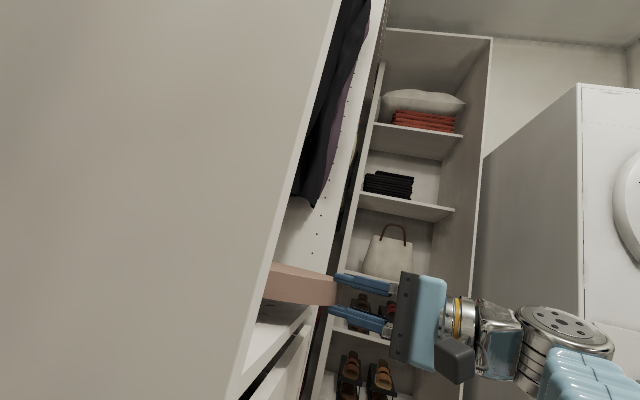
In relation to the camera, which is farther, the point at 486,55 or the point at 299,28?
the point at 486,55

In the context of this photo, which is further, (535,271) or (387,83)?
(387,83)

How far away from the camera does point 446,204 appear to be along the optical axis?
1.549 metres

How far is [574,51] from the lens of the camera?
1.483m

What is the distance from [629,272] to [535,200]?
0.943 feet

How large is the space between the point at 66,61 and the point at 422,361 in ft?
1.401

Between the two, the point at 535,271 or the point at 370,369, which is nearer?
the point at 535,271

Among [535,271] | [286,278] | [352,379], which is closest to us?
[286,278]

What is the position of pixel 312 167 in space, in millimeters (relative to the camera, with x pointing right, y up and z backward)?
(-16, 68, -534)

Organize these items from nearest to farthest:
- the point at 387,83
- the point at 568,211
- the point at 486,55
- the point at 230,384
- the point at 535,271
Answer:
the point at 230,384 < the point at 568,211 < the point at 535,271 < the point at 486,55 < the point at 387,83

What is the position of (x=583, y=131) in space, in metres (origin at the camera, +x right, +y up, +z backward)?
(0.751, 0.195, -0.730)

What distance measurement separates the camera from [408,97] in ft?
5.126

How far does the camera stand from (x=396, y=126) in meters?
1.554

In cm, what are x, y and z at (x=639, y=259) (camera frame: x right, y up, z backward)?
(77.7, -14.5, -62.3)

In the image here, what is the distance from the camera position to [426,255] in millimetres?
1666

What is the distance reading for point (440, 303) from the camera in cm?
27.9

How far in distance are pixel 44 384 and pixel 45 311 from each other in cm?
4.0

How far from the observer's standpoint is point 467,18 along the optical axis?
1492 mm

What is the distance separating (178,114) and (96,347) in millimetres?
153

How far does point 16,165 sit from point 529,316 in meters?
0.456

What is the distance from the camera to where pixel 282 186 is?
0.531 ft

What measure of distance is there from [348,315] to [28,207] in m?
0.310

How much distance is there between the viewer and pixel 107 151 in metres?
0.182
